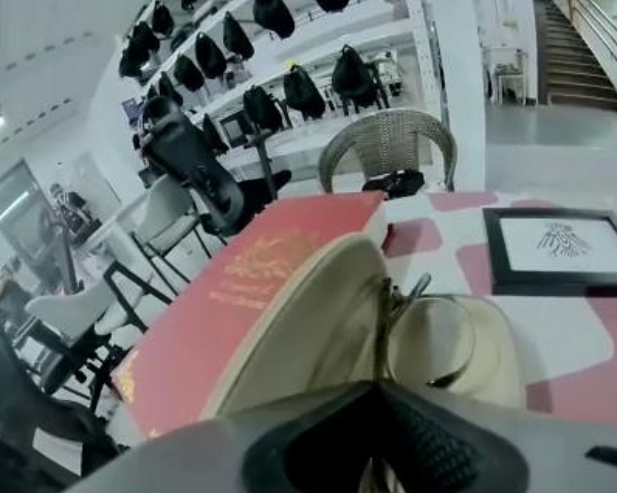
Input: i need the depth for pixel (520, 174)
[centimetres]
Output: 118.4 centimetres
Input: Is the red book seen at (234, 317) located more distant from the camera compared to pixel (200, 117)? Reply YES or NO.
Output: NO
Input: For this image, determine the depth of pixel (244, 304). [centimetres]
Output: 18.3 centimetres
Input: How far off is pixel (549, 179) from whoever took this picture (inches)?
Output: 42.3 inches
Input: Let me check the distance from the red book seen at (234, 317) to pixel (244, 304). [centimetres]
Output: 1.2 centimetres
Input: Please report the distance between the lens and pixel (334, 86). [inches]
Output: 35.5 inches
